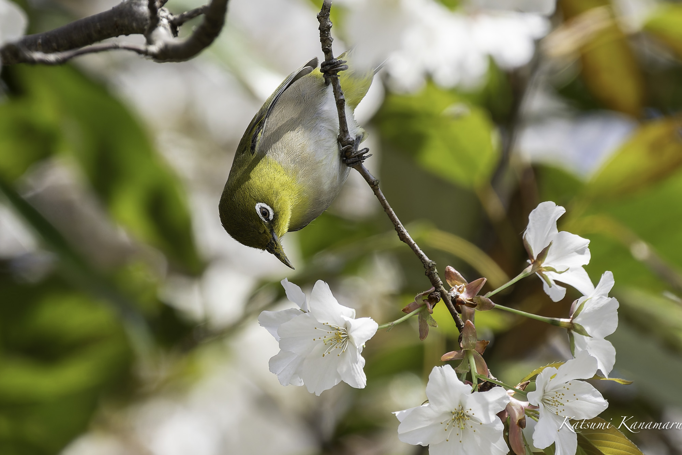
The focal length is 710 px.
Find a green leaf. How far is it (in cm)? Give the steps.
Pixel: (442, 134)
Edges: (385, 101), (495, 164)
Size in pixels = √((495 − 385)² + (164 − 101)²) = 127 px
Real size ≈ 5.9 cm
Depth = focal length × real size ÷ size in pixels = 710 × 5.9 ÷ 127 = 33.0 cm
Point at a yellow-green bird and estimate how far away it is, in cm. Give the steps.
Pixel: (290, 159)
Edges: (245, 243), (347, 52)
Size in pixels = √((347 − 245)² + (243 − 52)²) = 217 px
Real size ≈ 7.8 cm
Depth = focal length × real size ÷ size in pixels = 710 × 7.8 ÷ 217 = 25.5 cm
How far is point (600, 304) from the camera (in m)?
0.17
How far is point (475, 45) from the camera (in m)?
0.31
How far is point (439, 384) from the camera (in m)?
0.16
